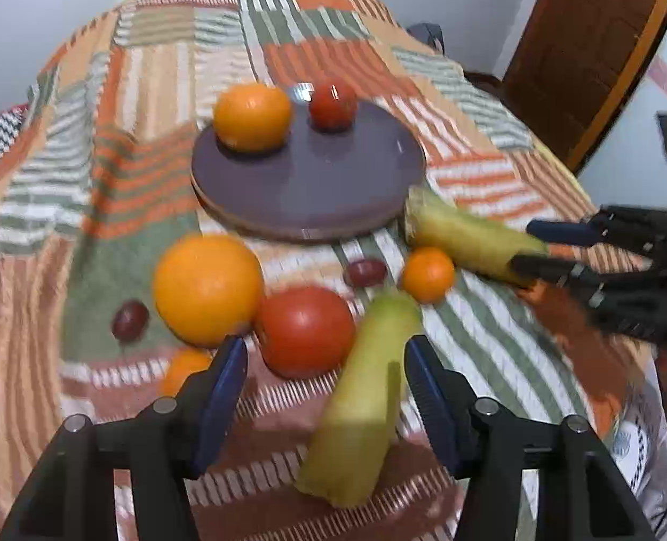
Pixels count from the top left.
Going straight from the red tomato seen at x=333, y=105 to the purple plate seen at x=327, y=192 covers 8.6 cm.
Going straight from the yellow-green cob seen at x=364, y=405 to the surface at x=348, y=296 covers 7.7 cm.
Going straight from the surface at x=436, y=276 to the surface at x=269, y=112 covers 17.1 cm.
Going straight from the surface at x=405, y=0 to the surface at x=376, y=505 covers 177.4 cm.
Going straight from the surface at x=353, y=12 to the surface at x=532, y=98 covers 179.8 cm.
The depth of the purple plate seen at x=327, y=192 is 24.2 cm.
